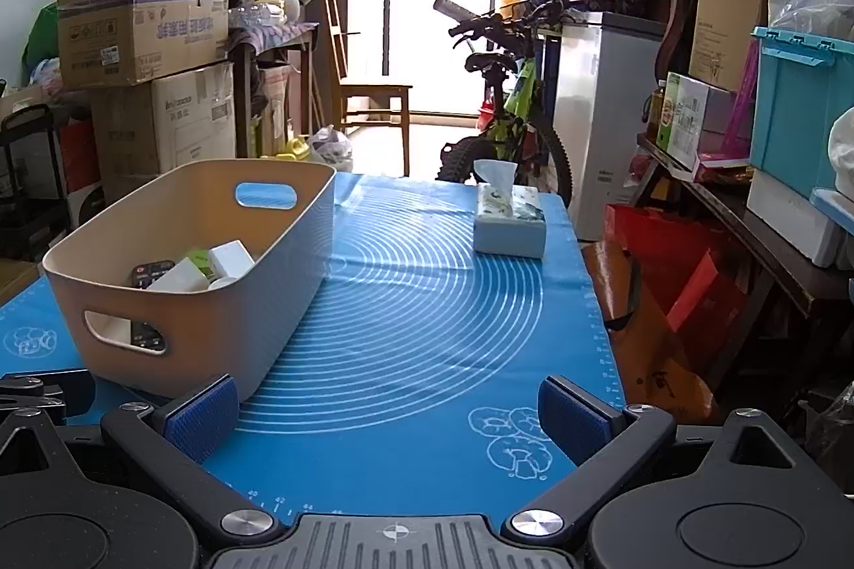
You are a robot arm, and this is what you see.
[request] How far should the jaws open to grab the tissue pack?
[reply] 8.9 centimetres
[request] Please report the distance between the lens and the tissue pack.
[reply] 60.6 centimetres
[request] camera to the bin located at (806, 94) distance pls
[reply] 57.4 centimetres
